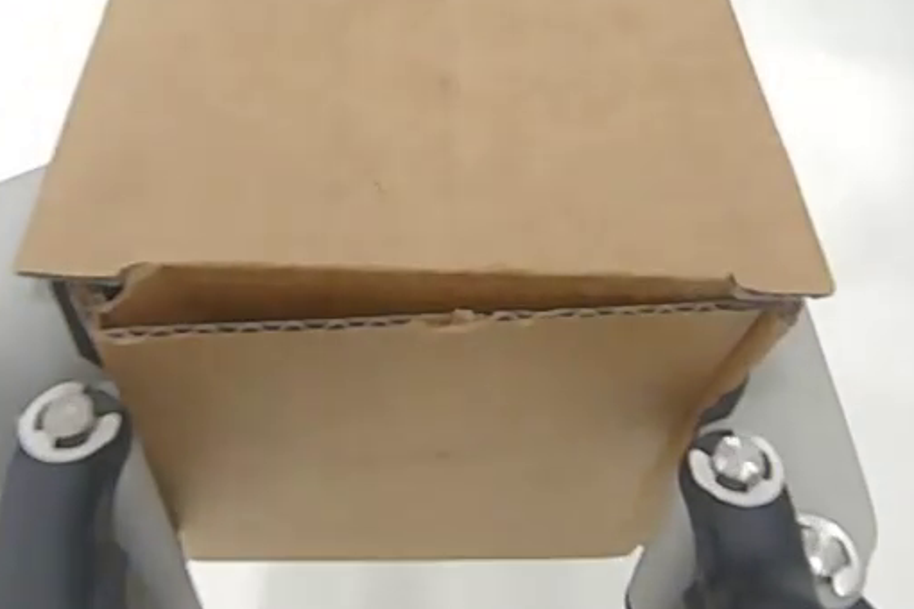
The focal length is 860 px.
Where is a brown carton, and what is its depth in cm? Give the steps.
Position in the image: (414, 215)
Endpoints: (36, 207), (803, 207)
Size in pixels = 803 - 36 = 767 px
Real size ≈ 8.4 cm
Depth = focal length * real size / size in pixels = 860 * 8.4 / 767 = 9.4 cm
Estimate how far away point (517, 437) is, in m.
0.110
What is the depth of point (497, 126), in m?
0.100
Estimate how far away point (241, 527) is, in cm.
12.8
